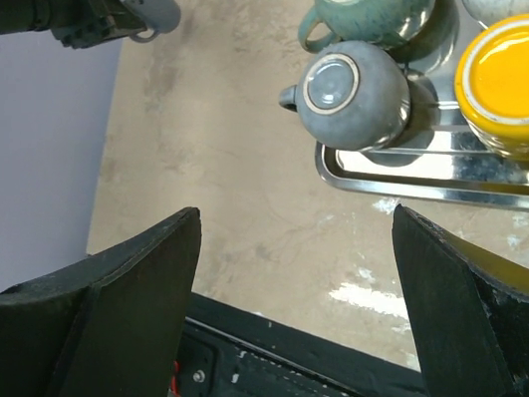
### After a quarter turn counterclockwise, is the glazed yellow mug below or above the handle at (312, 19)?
above

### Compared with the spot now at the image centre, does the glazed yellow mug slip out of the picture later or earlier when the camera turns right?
later

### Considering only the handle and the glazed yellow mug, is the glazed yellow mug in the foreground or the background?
the foreground

